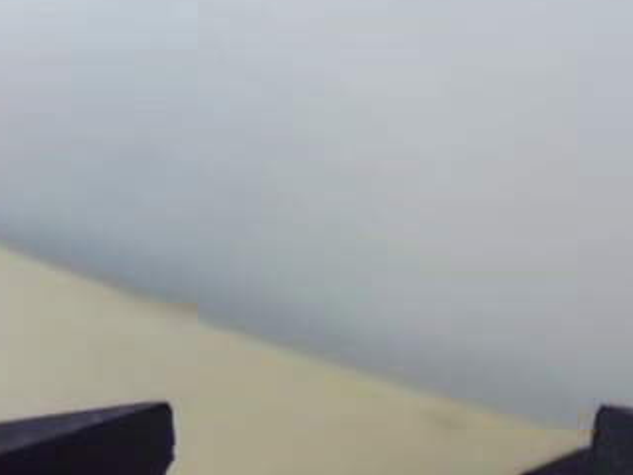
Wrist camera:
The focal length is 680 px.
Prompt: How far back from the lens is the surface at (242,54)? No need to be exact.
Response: 0.60 meters

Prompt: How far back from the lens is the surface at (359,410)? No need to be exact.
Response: 0.52 meters

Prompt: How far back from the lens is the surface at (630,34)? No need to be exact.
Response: 0.51 meters

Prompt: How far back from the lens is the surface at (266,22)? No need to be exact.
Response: 0.59 meters

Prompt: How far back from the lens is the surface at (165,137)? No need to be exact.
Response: 0.63 meters

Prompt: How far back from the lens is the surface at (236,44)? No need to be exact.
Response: 0.60 meters

